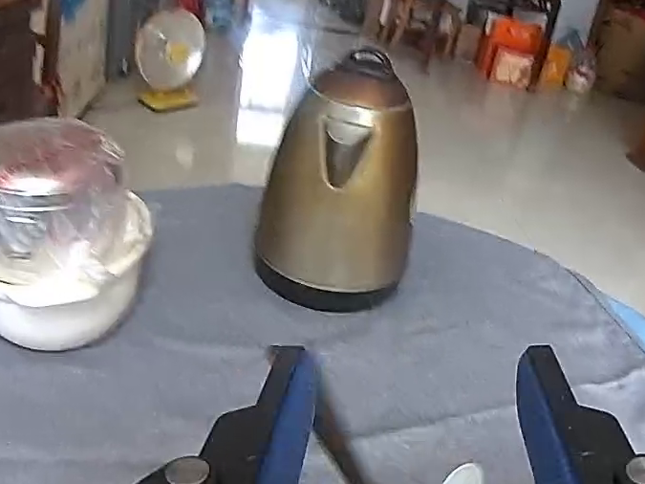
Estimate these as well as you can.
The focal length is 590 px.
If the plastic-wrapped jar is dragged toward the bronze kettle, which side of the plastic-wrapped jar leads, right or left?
Right
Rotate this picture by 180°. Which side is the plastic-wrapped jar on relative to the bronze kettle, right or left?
Right
